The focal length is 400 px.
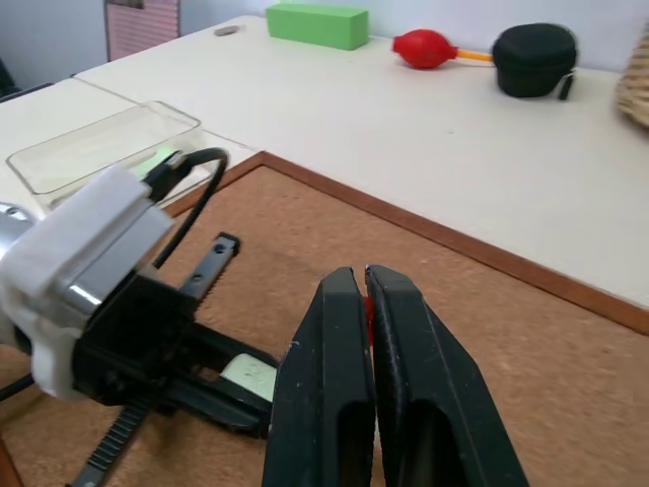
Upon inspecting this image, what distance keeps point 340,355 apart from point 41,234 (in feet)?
0.31

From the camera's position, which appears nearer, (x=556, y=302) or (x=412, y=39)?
(x=556, y=302)

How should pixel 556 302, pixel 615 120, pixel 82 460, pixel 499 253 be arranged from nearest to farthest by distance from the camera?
pixel 82 460
pixel 556 302
pixel 499 253
pixel 615 120

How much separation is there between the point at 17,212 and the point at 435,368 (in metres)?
0.16

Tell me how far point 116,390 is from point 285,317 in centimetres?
10.4

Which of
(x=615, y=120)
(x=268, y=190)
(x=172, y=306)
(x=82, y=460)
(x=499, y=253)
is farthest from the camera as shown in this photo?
(x=615, y=120)

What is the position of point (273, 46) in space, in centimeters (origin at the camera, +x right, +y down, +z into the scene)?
(-7.9, -33.5, 67.0)

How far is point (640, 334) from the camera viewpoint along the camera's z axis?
8.50 inches

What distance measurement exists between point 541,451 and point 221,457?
146 millimetres

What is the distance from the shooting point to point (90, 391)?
0.16 meters

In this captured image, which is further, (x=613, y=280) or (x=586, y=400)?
(x=613, y=280)

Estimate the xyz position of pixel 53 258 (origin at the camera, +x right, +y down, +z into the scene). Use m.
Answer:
(-0.073, 0.004, 0.108)

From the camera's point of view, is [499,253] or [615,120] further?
[615,120]

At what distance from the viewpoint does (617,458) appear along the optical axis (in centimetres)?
17.2

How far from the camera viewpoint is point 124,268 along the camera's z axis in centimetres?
12.0

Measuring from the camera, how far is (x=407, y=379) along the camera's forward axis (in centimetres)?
6.2

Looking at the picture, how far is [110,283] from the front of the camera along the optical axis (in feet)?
0.39

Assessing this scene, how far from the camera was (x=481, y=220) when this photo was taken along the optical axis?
11.87 inches

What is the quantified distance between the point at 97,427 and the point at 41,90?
2.067ft

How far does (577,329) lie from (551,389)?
0.148 ft

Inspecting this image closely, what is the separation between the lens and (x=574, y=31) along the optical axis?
0.49 metres

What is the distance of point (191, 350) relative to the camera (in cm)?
17.6

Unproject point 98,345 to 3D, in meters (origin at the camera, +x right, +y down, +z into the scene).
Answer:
(-0.082, 0.038, 0.147)
